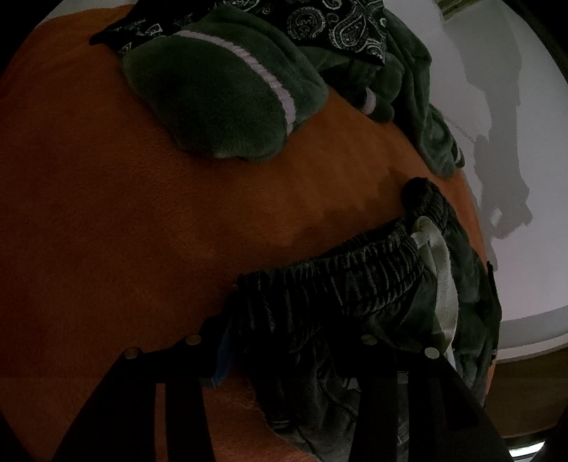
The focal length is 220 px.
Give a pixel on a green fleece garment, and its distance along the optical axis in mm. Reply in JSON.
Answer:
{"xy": [212, 89], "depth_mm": 109}

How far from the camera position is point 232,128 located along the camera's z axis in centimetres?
12.0

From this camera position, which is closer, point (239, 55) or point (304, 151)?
point (239, 55)

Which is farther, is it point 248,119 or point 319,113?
point 319,113

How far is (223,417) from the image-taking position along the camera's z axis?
0.300 ft

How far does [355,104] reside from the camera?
0.862ft

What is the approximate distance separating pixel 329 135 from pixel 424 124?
0.808ft

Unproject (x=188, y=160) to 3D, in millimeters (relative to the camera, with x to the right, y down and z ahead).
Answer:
(-61, -51, 124)

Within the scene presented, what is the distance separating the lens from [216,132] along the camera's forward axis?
11.8cm

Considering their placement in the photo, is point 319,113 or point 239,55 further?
point 319,113

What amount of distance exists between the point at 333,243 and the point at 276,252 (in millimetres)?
52

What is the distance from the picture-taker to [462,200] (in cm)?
46.9

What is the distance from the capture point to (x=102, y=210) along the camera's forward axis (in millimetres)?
90

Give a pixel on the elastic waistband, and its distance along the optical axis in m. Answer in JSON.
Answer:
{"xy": [340, 269], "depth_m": 0.131}

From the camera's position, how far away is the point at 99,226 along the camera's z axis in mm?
88

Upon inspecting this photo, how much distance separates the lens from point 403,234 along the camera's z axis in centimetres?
15.7

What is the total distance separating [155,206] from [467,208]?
2.424ft

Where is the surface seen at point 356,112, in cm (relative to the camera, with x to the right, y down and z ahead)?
(10.4, -18.4, 26.2)

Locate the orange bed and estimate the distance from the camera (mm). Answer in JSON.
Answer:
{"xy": [124, 213], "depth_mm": 97}

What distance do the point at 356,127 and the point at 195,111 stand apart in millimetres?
212
